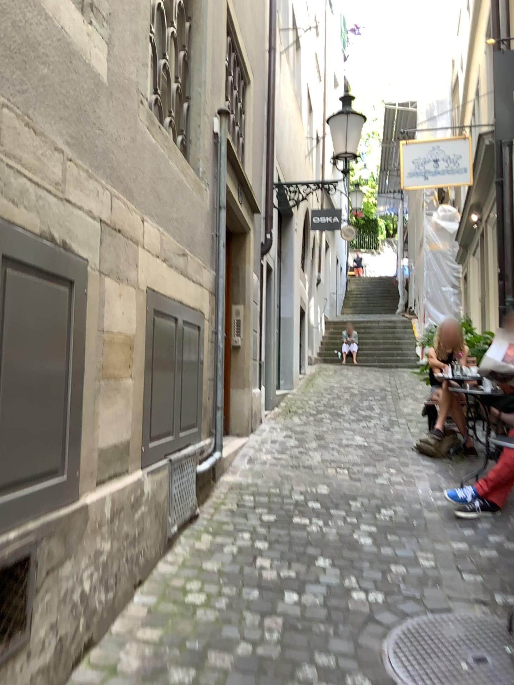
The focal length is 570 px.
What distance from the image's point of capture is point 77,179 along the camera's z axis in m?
2.03

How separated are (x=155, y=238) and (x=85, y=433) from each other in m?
1.18

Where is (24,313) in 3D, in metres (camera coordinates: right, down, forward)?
(-0.69, -0.08, 1.68)

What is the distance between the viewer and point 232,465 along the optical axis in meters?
4.64

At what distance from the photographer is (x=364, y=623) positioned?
2.40m

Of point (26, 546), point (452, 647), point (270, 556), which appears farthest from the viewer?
point (270, 556)

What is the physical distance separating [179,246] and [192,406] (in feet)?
3.37

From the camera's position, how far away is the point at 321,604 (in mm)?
2529

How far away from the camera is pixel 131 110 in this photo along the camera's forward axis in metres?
2.56

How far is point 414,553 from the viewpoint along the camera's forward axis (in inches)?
122

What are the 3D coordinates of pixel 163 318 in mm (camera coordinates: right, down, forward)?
(-509, -119, 3053)

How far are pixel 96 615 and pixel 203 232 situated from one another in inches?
98.6

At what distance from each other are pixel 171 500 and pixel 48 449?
4.51 ft

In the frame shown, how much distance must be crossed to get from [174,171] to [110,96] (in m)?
0.92

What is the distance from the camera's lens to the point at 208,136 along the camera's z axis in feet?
13.9

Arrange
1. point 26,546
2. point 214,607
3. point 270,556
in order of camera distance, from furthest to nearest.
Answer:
point 270,556, point 214,607, point 26,546

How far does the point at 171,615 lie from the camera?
2354 millimetres

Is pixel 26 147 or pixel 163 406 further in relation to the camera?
pixel 163 406

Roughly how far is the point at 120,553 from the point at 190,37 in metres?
3.36

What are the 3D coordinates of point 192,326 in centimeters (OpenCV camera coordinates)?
(-42, -9, 367)

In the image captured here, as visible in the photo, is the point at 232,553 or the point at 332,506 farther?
the point at 332,506

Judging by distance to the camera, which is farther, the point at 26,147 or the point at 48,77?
the point at 48,77

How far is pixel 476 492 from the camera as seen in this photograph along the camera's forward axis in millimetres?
3662
